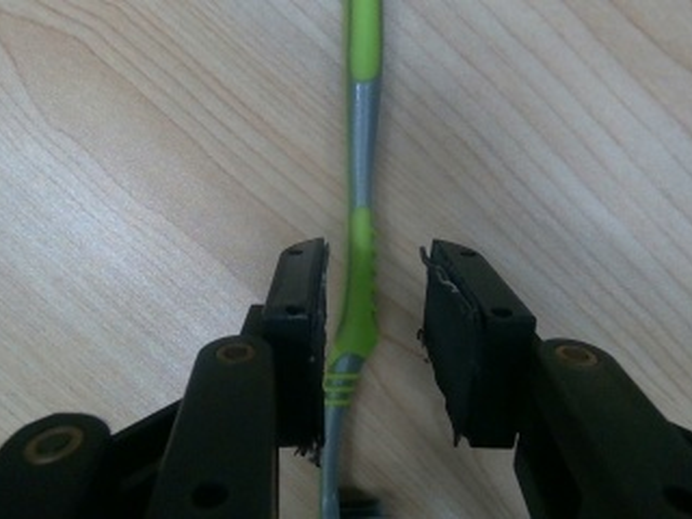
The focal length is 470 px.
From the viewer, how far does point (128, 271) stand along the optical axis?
125mm

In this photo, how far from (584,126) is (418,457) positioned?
3.97 inches

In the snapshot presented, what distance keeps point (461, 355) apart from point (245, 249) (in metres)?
0.068

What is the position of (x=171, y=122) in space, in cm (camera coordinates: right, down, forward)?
(-4.7, -3.7, 12.4)

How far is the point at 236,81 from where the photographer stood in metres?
0.124

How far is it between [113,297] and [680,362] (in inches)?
6.15

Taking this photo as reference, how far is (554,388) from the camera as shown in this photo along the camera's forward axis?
0.065 meters

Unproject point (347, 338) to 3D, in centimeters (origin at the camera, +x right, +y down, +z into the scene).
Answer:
(0.0, 2.1, 12.5)

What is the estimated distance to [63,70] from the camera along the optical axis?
0.400 feet

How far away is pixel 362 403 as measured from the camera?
12.9 cm

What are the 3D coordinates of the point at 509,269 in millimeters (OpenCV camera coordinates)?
(44, 3, 129)

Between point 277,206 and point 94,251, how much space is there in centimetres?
5.1

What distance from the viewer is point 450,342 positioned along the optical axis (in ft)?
0.284

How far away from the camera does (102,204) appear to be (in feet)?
0.406

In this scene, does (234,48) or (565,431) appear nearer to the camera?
(565,431)

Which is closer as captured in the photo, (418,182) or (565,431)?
(565,431)

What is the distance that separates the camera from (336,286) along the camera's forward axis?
12.7 centimetres

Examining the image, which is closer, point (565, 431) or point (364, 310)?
point (565, 431)

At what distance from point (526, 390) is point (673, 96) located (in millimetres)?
104

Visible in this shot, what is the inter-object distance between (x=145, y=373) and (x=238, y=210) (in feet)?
0.167

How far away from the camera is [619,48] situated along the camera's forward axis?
0.420 ft
